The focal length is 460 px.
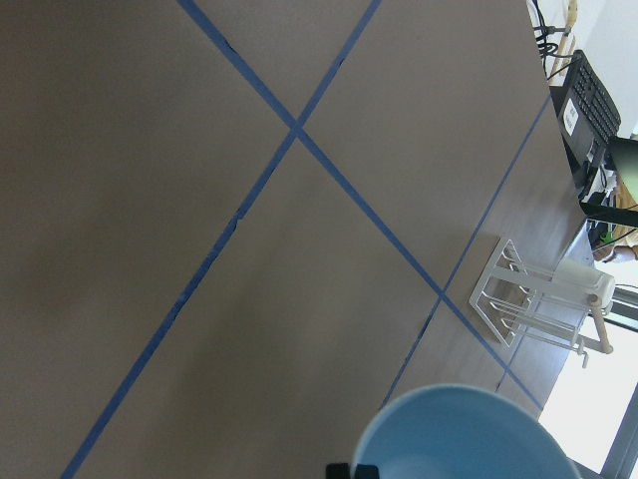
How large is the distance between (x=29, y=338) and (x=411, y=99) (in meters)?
0.444

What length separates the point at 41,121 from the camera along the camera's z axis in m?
0.293

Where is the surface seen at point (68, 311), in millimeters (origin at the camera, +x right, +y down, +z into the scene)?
(-182, 50, 335)

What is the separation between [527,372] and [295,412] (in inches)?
30.35

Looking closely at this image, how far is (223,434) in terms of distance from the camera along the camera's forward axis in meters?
0.472

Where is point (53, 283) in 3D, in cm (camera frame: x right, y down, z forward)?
(-18.6, 2.9, 32.3)

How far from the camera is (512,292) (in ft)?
2.966

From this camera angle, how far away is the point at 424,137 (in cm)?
57.5

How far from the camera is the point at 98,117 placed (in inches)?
12.42

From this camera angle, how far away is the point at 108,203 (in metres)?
0.335

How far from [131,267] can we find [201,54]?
0.173 meters

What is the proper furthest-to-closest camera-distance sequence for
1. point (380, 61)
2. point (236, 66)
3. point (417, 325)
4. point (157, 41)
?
point (417, 325) → point (380, 61) → point (236, 66) → point (157, 41)

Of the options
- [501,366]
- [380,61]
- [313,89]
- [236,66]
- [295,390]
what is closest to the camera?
[236,66]

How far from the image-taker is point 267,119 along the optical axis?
1.344 feet

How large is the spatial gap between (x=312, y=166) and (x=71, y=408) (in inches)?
11.55

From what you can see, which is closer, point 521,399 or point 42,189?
point 42,189

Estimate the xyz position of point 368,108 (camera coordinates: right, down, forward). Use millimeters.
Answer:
(52, -143, 493)

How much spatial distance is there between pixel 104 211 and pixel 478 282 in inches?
24.57

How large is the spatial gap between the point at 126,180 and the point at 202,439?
267 millimetres

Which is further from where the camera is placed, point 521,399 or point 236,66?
point 521,399

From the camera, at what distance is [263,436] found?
0.514 metres

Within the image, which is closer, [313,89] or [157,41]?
[157,41]

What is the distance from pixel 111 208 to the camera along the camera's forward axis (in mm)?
337
